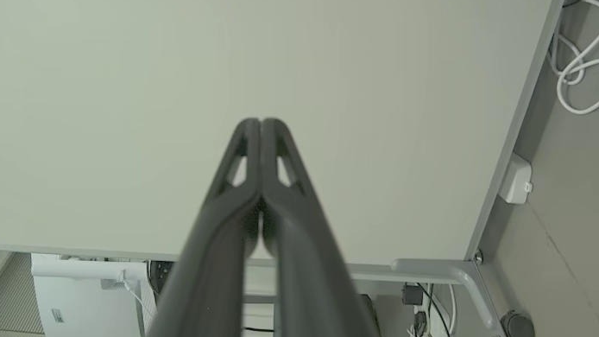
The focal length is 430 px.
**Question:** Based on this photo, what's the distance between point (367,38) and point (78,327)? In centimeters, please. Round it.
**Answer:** 143 centimeters

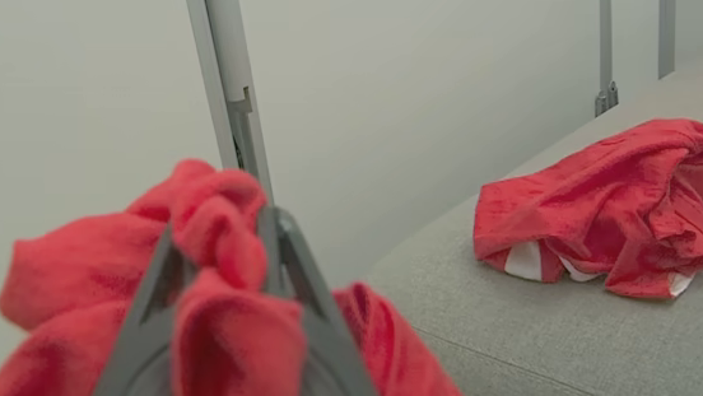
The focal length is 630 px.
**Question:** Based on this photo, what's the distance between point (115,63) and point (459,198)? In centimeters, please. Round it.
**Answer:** 75 centimeters

